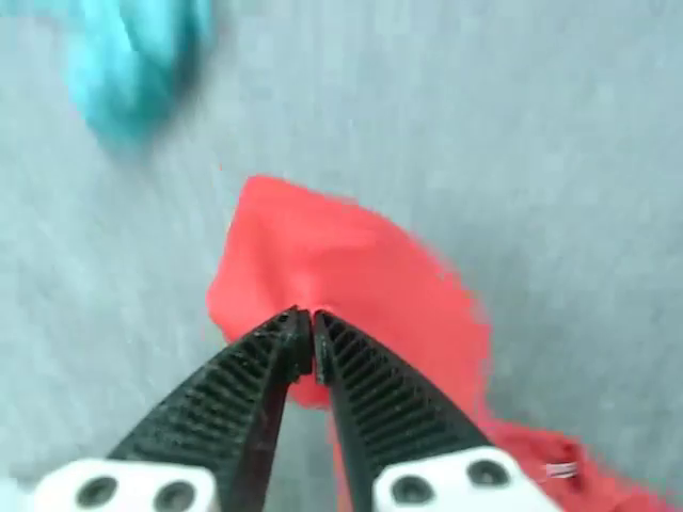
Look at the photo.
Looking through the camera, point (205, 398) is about 4 inches away.
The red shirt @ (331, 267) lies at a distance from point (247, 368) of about 2 inches.
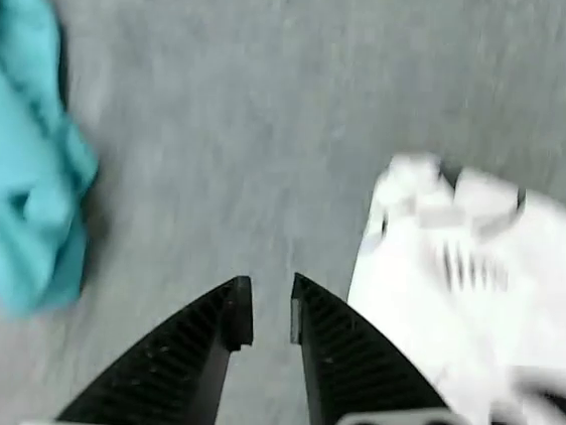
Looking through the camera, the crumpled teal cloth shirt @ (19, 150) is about 9 inches away.
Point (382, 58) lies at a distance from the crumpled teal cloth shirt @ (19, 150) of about 8 inches.
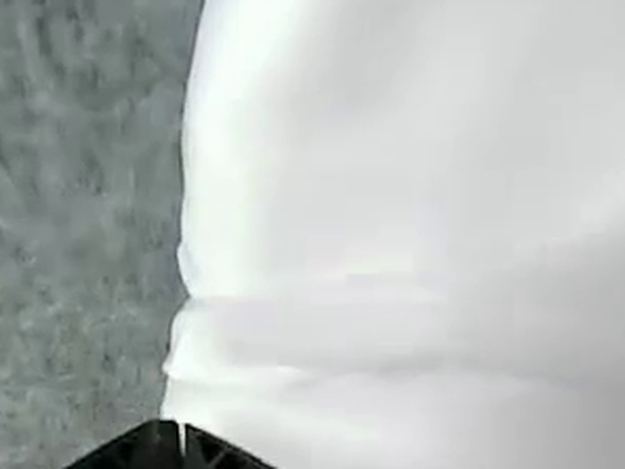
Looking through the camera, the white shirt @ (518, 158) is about 6 inches away.
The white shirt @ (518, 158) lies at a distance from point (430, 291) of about 1 inch.
